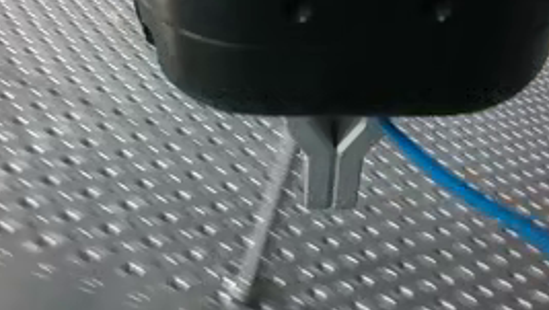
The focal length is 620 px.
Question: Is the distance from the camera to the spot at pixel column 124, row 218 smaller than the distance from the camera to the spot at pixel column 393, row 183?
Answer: Yep

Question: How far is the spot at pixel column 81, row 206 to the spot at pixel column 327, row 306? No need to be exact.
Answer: 12 centimeters

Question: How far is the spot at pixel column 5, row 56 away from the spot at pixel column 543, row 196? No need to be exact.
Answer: 36 centimeters

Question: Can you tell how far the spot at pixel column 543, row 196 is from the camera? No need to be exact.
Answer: 41 centimeters

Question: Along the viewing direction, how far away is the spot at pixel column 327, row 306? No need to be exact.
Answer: 28 centimeters

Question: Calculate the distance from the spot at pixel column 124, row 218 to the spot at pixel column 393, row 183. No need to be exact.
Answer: 17 centimeters

